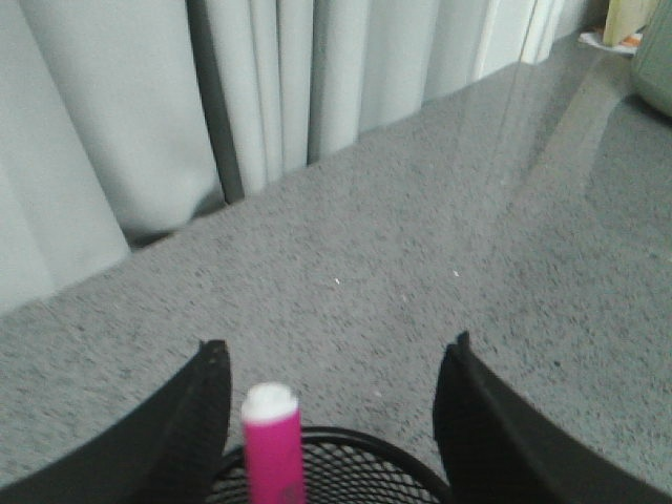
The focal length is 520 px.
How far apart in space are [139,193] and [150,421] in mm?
331

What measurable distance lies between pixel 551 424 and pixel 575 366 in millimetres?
245

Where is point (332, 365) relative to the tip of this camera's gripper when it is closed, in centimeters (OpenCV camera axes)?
(-0.2, 4.2, 17.4)

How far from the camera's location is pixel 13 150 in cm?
26.2

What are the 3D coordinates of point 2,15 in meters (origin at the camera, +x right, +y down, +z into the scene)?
(-0.153, -0.099, 0.239)

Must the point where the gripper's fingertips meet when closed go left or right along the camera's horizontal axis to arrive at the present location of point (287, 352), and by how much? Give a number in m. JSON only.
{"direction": "left", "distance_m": 0.028}

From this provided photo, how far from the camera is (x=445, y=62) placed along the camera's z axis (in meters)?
0.63

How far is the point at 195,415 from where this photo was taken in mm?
84

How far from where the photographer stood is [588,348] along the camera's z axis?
311 millimetres

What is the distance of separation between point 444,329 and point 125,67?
256mm

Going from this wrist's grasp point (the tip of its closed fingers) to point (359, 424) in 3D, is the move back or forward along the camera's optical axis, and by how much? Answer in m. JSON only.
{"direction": "forward", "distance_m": 0.146}

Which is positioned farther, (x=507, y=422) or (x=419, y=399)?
(x=419, y=399)

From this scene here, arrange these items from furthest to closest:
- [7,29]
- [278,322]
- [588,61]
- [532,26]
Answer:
[588,61] → [532,26] → [278,322] → [7,29]

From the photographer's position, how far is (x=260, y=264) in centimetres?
35.6

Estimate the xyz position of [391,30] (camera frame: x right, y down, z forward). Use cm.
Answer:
(5.5, -20.3, 52.7)

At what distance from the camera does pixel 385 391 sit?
0.915ft

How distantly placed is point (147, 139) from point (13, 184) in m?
0.11

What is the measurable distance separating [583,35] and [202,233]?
28.79 inches

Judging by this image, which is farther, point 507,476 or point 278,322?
point 278,322

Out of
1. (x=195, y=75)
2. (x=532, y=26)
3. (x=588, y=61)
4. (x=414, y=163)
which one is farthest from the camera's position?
(x=588, y=61)

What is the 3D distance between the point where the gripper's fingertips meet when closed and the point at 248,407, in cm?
3.1

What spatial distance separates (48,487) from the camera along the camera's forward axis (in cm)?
6.1

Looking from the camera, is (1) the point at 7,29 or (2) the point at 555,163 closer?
(1) the point at 7,29

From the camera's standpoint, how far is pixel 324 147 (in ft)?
1.67

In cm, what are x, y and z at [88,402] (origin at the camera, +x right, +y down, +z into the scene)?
(-12.4, 8.6, 26.2)

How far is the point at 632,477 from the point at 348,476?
0.329 ft

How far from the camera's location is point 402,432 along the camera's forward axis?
0.855 ft
